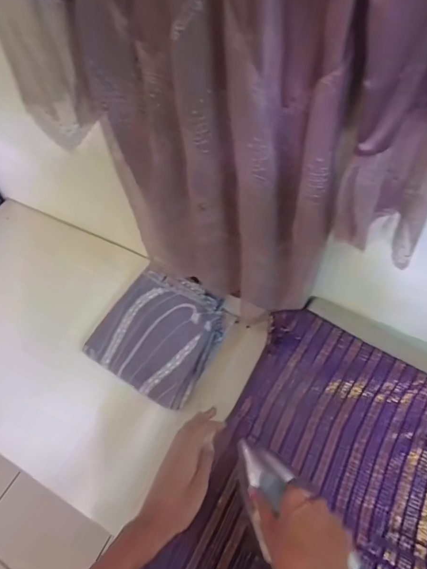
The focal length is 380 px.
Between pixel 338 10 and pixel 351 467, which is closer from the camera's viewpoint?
pixel 338 10

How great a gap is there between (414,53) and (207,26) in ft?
0.638

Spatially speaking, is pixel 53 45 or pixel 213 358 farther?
pixel 213 358

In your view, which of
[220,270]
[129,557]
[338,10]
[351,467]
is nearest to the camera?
[338,10]

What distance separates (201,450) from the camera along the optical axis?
0.496 m

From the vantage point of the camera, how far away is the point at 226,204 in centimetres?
56.9

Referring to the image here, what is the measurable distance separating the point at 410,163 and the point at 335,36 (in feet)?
0.547

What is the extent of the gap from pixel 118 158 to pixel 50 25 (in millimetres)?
179

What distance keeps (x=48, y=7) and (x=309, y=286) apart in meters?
0.512

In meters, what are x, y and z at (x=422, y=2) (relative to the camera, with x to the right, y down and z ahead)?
(0.138, -0.186, 0.251)

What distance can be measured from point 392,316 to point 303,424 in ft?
1.463

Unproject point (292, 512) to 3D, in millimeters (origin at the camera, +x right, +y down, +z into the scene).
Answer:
(83, 238, 396)

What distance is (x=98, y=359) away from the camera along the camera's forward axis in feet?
2.568

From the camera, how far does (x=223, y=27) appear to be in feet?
1.168

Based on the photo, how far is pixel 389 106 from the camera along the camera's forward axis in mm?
310

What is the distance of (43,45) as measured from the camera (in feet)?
1.529

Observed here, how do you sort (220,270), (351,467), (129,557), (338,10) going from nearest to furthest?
1. (338,10)
2. (129,557)
3. (351,467)
4. (220,270)

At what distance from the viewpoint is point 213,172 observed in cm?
51.2

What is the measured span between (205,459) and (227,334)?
0.335 meters

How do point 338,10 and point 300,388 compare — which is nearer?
point 338,10

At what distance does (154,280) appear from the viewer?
2.798 feet

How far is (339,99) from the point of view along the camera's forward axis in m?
0.345

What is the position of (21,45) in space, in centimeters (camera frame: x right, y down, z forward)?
(-22.9, -28.5, 45.3)
